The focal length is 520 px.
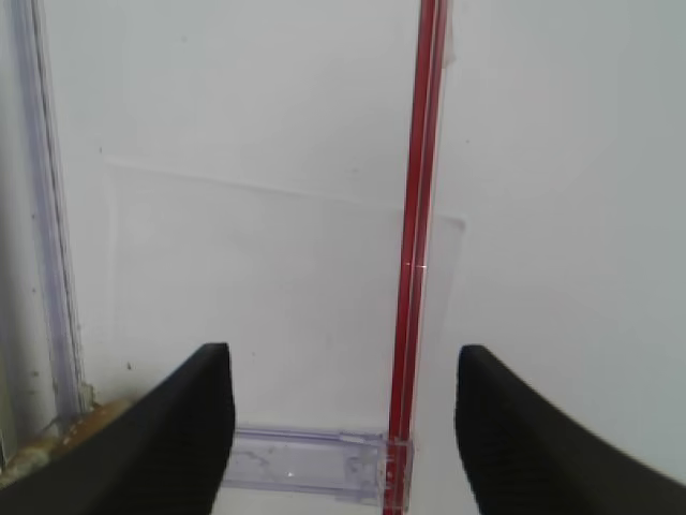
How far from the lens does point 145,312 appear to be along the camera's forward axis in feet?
0.814

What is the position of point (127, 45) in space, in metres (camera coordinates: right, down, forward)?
(-0.089, -0.080, 0.215)

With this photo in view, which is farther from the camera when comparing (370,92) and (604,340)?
(604,340)

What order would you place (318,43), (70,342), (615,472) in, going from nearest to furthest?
(615,472) → (318,43) → (70,342)

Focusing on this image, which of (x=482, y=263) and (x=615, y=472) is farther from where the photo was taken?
(x=482, y=263)

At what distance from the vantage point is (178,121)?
0.222m

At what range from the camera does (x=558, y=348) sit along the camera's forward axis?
242 millimetres

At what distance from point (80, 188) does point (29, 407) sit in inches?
4.71

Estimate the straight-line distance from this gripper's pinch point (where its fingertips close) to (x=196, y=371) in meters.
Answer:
0.035

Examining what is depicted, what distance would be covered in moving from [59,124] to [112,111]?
0.024 metres

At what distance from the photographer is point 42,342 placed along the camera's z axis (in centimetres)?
25.5

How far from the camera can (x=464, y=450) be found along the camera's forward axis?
4.42 inches

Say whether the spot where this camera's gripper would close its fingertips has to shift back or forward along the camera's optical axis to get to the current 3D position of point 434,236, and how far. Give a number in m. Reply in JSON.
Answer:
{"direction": "forward", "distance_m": 0.111}

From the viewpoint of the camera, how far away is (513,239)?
0.229 metres

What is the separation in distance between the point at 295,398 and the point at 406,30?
17.4cm

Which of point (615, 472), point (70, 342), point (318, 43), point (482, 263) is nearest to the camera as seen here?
point (615, 472)

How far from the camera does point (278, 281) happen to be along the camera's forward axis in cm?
24.0

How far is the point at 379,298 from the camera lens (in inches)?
9.44

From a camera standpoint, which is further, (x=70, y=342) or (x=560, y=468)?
(x=70, y=342)

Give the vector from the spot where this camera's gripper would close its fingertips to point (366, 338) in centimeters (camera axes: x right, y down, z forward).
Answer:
(1.0, 1.3, 12.6)

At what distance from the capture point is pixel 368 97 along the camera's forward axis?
21.5 centimetres

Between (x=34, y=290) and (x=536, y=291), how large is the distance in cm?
23.1

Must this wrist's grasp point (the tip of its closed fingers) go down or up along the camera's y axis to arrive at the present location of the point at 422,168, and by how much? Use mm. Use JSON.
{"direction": "up", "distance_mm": 64}

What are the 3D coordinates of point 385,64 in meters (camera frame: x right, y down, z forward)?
(0.016, -0.071, 0.211)

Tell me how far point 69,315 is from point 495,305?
200 millimetres

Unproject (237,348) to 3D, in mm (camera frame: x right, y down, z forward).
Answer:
(-52, 51, 251)

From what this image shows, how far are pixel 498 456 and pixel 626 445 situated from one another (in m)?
0.205
